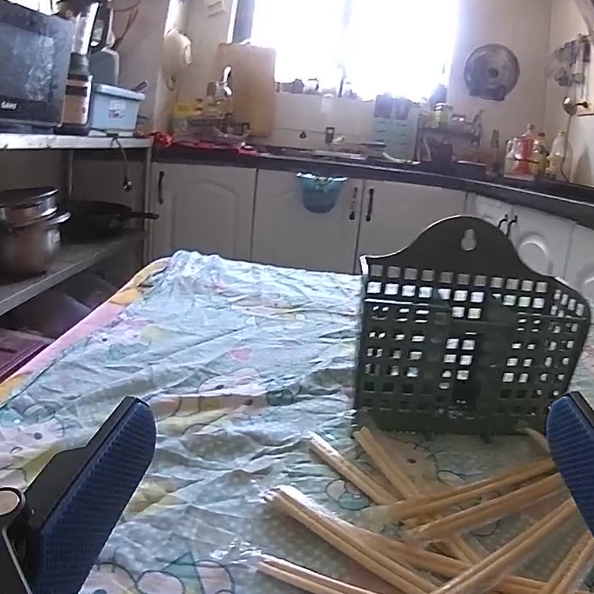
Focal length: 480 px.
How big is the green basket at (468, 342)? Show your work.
Real size ≈ 17.4 cm
Edges: (468, 433), (480, 219)
Size in the image = sqrt((480 - 468)^2 + (433 - 219)^2) = 214 px
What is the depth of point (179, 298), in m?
0.594
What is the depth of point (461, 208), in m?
1.864
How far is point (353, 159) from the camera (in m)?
1.928
